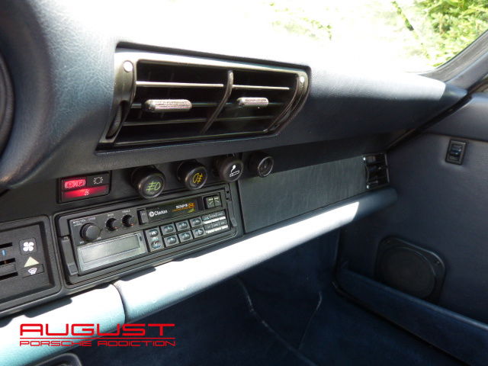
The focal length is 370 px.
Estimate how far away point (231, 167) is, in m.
0.396
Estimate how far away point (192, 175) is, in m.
0.366
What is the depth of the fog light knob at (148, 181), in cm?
34.5
